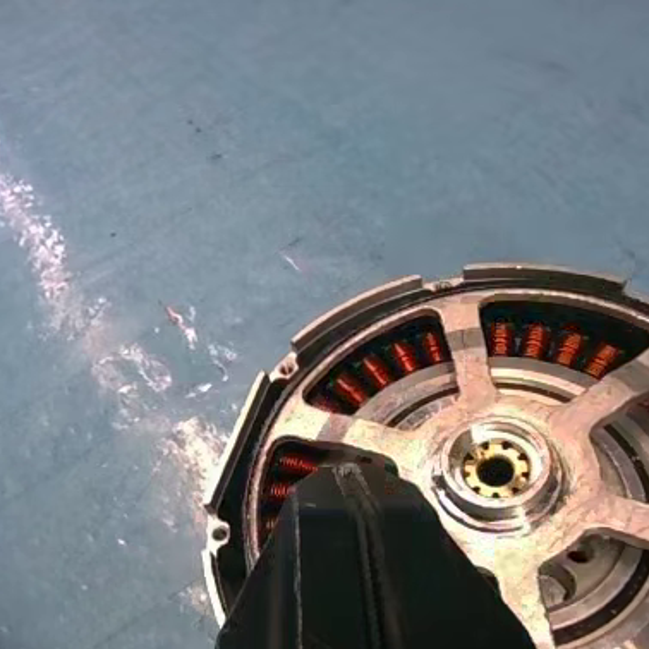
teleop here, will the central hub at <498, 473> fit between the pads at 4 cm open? Yes
